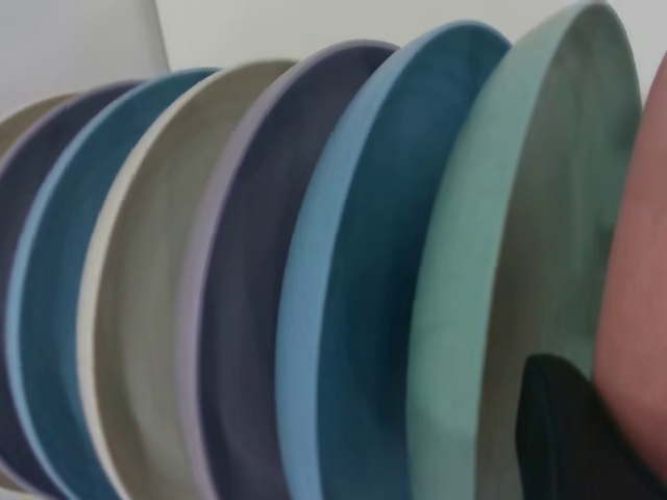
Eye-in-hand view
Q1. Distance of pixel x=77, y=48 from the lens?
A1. I'd estimate 418 millimeters.

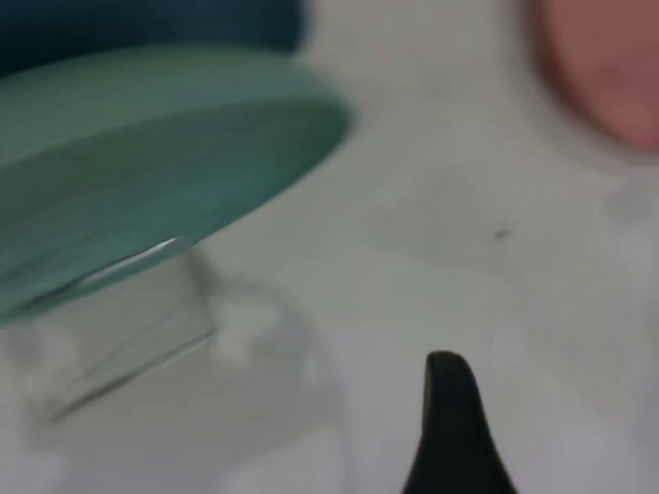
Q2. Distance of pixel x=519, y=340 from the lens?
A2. I'd estimate 387 millimeters.

